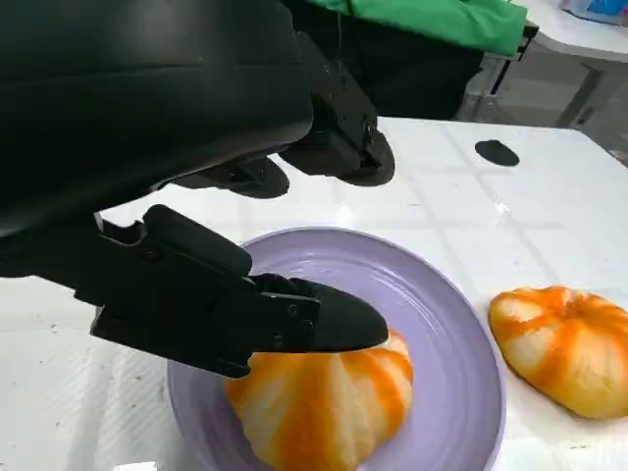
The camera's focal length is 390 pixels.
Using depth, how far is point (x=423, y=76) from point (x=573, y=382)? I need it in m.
About 0.625 m
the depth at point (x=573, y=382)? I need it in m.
About 0.237 m
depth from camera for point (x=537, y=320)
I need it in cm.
About 26.0 cm
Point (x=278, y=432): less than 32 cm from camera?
Yep
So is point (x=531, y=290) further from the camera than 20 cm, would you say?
Yep
